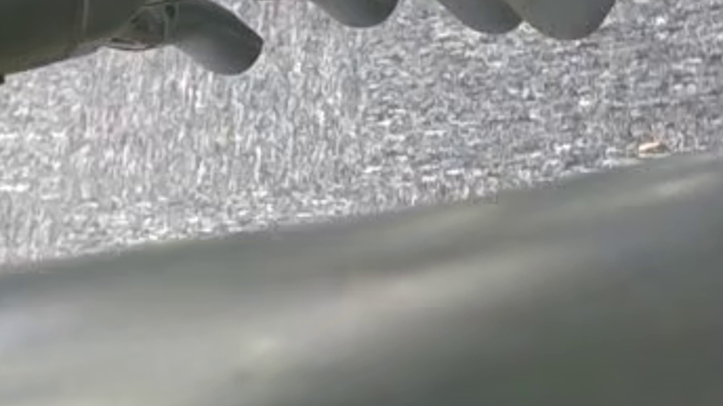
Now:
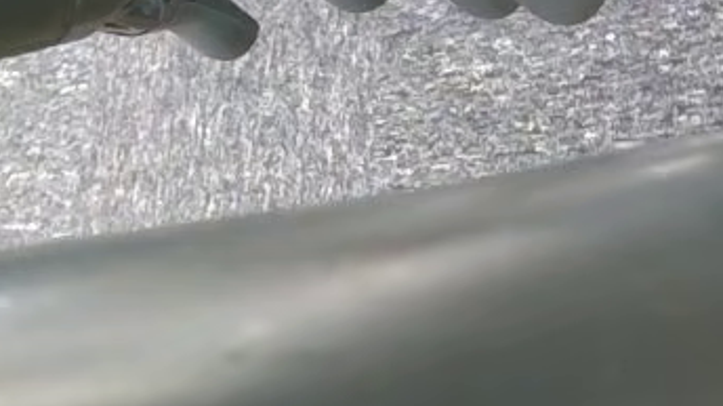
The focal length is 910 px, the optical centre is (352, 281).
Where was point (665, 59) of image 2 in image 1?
[661, 27]
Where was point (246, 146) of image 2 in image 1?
[239, 110]
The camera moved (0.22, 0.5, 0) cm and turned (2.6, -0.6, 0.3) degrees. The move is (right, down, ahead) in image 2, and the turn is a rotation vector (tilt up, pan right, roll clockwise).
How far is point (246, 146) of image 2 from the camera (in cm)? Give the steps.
Same point in image 1: (239, 110)
Lens distortion: small
With the camera's turn undone = (239, 110) rotated by (-2.6, 0.6, -0.3) degrees = (249, 153)
Disparity in y = 153 - 146 = 7 px, too small to triangulate
Depth by eye: about 69.7 cm
